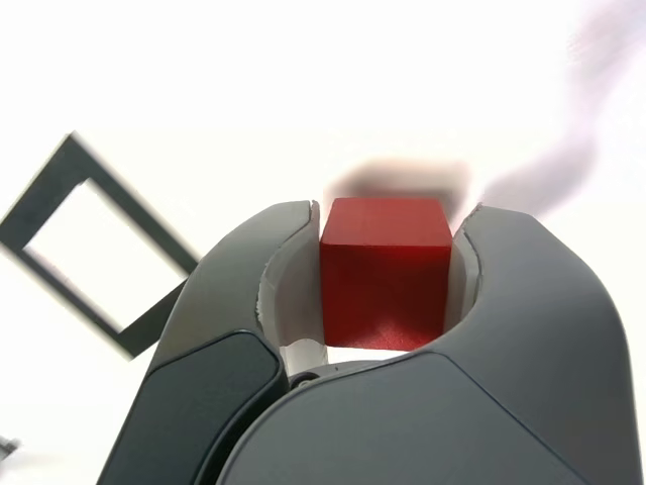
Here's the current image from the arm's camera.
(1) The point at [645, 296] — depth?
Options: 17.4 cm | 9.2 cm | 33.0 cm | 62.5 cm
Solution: 17.4 cm
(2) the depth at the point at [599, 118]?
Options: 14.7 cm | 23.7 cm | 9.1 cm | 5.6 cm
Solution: 14.7 cm
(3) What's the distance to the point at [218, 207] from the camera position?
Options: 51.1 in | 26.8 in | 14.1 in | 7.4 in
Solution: 7.4 in
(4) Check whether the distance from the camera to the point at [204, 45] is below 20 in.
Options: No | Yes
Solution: Yes
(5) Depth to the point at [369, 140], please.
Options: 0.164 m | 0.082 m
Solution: 0.164 m
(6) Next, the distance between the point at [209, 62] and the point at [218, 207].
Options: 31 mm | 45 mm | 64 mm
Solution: 64 mm
